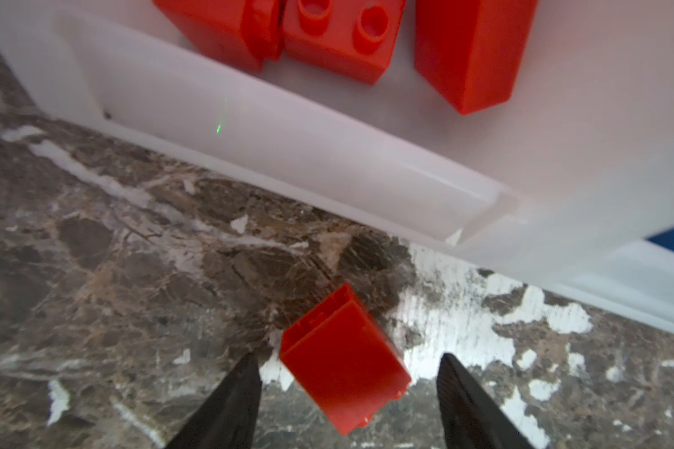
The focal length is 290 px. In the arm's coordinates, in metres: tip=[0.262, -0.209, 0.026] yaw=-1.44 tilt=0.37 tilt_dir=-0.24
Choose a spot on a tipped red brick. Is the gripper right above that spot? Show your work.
Tipped red brick: at (342, 371)
Going straight down, the gripper lands at: (342, 361)
Gap right in the picture ≈ 0.000 m
Gap up in the picture ≈ -0.003 m
Picture right, in the arm's axes = (cos(yaw), sin(yaw)) = (cos(-1.44), sin(-1.44)) = (0.130, -0.991)
Picture up, in the arm's axes = (-sin(yaw), cos(yaw)) = (0.991, 0.130)
Move = gap right × picture right + gap up × picture up = 0.000 × (0.130, -0.991) + (-0.003) × (0.991, 0.130) = (-0.003, 0.000) m
Goal = tip + move = (0.262, -0.209) + (-0.003, 0.000) = (0.259, -0.209) m
Distance to move = √((-0.003)² + 0.000²) = 0.003 m
Lined up (within 0.02 m)? 0.003 < 0.02, so yes
